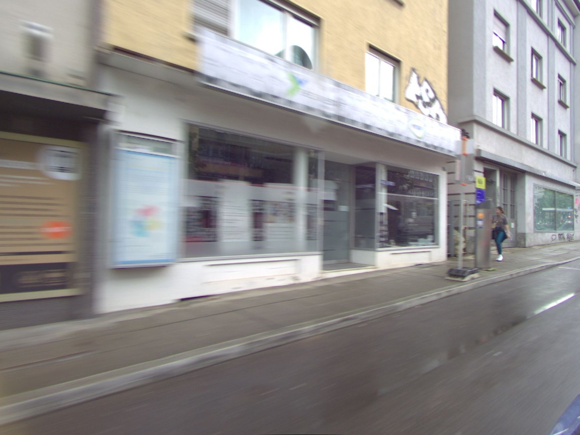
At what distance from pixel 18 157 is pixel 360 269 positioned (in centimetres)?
661

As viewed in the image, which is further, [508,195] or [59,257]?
[508,195]

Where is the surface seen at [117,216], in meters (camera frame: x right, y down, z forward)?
(-2.32, -0.02, 4.94)

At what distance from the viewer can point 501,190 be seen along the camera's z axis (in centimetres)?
1412

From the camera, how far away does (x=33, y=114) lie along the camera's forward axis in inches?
180

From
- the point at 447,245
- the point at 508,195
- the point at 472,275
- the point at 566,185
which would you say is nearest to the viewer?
the point at 472,275

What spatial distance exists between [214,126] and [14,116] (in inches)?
104

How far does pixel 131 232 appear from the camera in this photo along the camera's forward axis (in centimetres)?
510

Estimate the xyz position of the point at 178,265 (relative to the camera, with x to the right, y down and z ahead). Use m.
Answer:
(-1.73, 0.73, 5.71)

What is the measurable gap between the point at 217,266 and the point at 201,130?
2.43m

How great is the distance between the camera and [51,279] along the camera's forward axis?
4.65 m

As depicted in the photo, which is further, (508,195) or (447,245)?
(508,195)

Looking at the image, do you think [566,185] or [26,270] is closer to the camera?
[26,270]

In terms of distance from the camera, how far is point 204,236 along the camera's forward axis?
6082mm

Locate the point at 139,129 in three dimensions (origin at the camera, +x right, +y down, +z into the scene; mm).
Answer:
(-2221, -1244, 5389)

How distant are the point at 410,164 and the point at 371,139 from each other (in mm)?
1728

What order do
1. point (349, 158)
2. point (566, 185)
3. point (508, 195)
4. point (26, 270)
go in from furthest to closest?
point (566, 185) > point (508, 195) > point (349, 158) > point (26, 270)

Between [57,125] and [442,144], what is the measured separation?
8.60 metres

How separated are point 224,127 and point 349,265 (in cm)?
419

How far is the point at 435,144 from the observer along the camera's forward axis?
9.35m

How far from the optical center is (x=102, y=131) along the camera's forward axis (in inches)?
194

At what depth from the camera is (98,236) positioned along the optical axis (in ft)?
16.1

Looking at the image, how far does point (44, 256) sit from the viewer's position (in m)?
4.62
